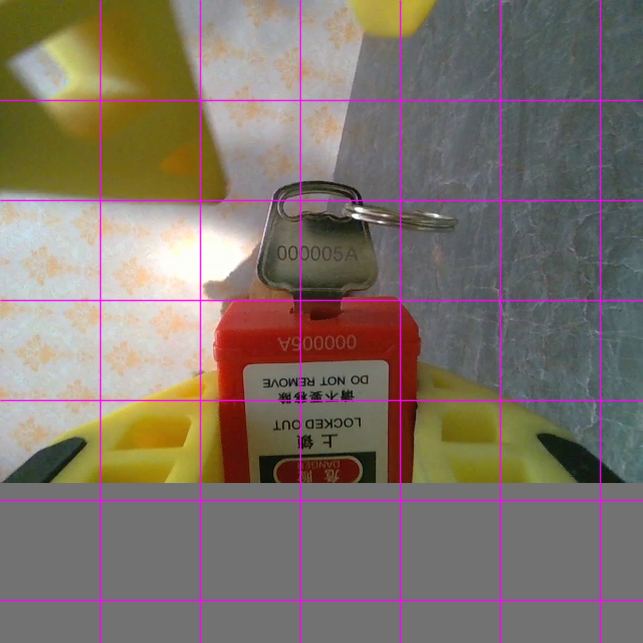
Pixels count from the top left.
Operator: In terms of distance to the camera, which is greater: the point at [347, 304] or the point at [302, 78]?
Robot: the point at [302, 78]
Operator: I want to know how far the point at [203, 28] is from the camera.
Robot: 0.554 m
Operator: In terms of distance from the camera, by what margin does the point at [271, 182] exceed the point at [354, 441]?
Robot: 0.551 m
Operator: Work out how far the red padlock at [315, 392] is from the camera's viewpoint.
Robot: 0.072 m
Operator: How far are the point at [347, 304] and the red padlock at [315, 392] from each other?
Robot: 0.020 m
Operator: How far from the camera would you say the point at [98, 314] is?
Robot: 0.613 m
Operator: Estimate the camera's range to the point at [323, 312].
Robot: 0.078 m
